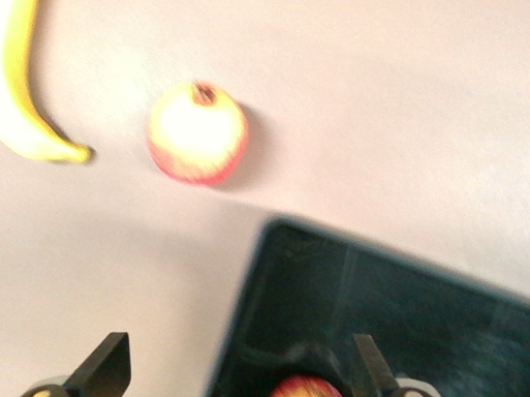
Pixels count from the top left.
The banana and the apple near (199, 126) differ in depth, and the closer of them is the apple.
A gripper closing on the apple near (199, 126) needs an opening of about 7.3 cm.
